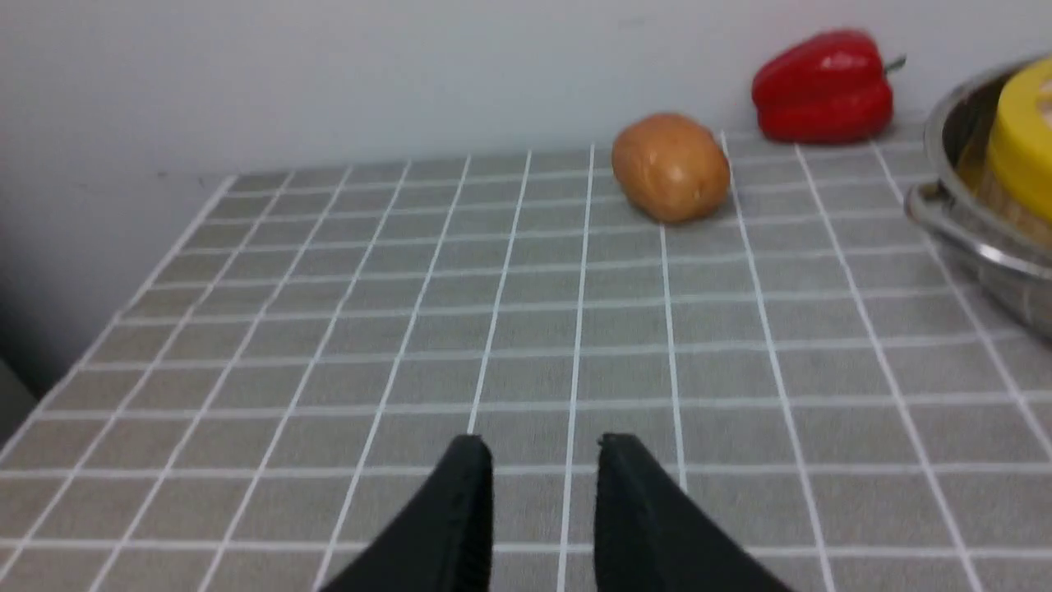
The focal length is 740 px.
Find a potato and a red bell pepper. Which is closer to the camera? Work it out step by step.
Potato: at (671, 168), depth ≈ 42.1 cm
Red bell pepper: at (825, 87), depth ≈ 47.4 cm
Compare the depths: 42.1 < 47.4
Answer: potato
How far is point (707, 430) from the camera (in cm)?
31.7
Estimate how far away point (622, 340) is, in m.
0.370
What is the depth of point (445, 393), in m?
0.354
